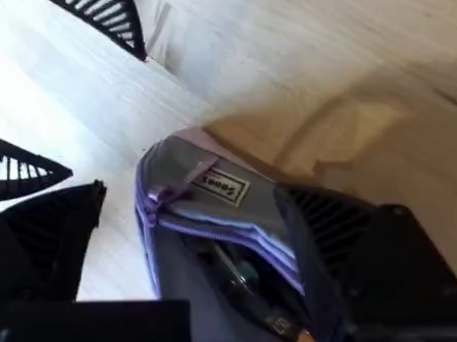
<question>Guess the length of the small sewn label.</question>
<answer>3.1 centimetres</answer>
